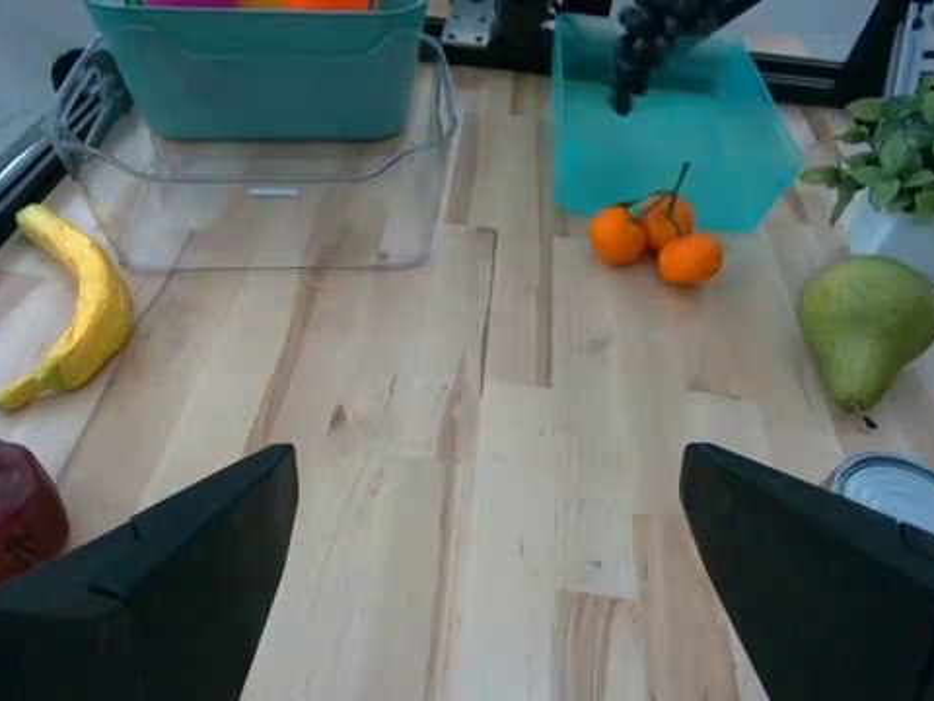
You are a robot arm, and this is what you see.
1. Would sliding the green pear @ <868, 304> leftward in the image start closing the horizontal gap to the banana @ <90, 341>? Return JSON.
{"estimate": "yes"}
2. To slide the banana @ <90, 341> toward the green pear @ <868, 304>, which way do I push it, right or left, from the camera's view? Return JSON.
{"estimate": "right"}
